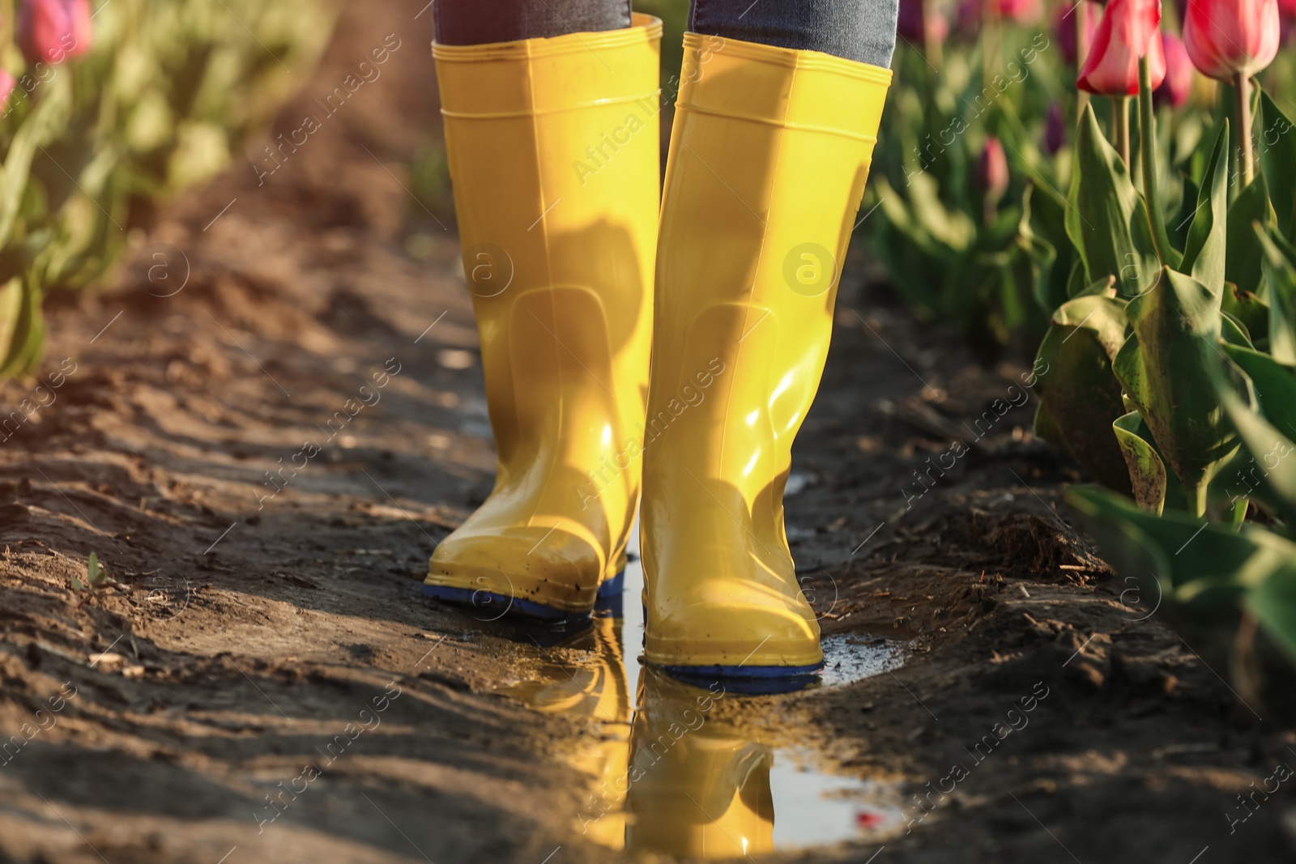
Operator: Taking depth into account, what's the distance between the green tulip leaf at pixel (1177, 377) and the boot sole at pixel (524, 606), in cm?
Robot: About 40.2 cm
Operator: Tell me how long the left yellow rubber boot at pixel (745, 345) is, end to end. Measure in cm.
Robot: About 34.9 cm
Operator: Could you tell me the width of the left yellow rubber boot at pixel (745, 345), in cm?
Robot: About 9.3 cm
